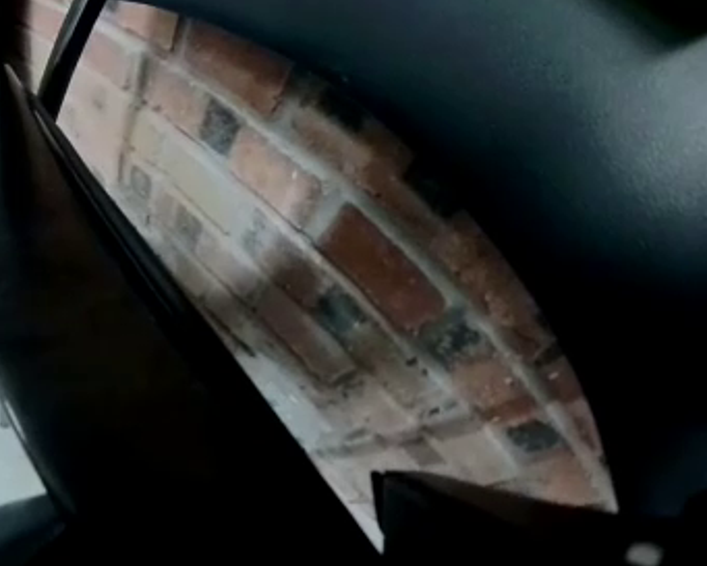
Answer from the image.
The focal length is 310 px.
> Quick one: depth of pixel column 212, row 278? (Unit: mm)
approximately 320 millimeters
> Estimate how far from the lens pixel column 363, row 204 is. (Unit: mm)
approximately 219 millimeters
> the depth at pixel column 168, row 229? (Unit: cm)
approximately 31.3 centimeters
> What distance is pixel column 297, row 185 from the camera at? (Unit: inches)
approximately 9.1 inches
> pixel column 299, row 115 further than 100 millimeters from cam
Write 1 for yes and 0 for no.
1
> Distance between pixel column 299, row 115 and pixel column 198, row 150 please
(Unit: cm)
approximately 10.9 centimeters
